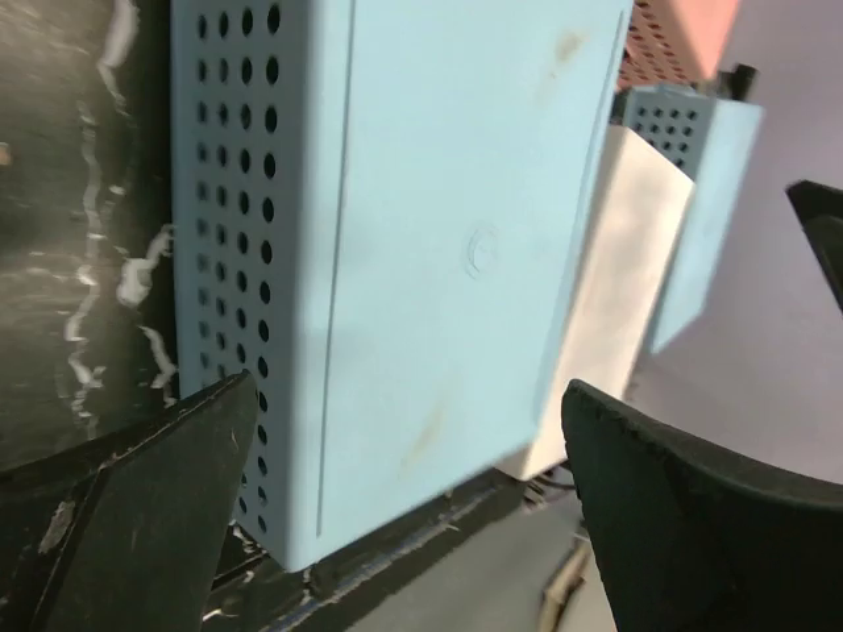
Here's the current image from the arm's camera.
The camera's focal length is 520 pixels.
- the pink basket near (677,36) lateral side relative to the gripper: Right.
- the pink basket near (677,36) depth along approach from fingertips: 31.3 cm.
